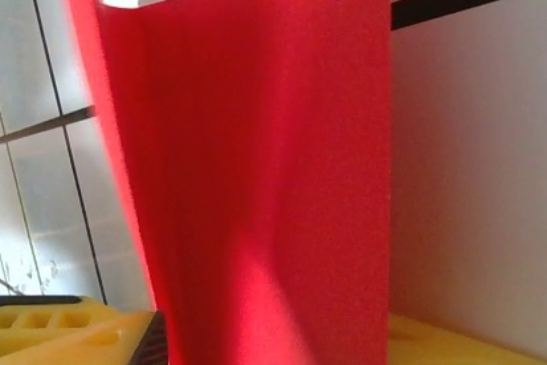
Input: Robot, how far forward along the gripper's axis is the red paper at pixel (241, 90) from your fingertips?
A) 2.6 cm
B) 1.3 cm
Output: A
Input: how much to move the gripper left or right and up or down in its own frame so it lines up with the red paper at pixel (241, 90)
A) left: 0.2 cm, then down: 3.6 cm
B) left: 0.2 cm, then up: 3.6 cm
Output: B
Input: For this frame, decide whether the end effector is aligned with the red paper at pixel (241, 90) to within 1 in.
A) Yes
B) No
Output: B
